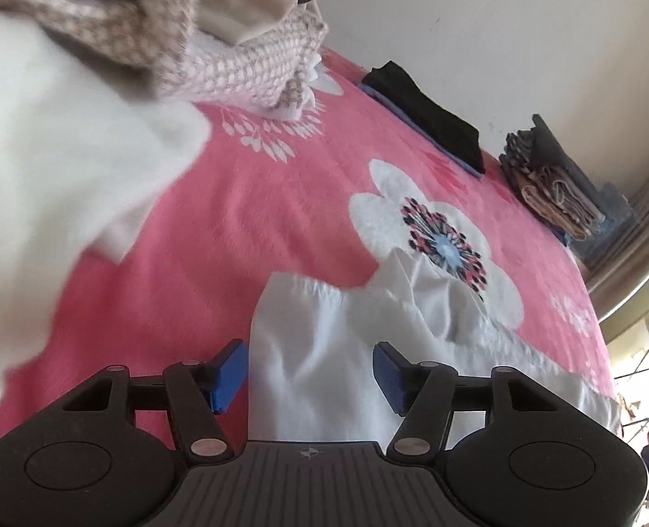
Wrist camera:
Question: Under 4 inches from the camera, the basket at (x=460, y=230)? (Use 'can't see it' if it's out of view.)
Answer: can't see it

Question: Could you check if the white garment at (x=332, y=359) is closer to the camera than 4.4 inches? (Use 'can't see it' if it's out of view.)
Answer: no

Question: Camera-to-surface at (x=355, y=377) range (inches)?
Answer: about 6.9 inches

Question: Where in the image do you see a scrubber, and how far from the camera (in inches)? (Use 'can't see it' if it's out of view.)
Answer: can't see it

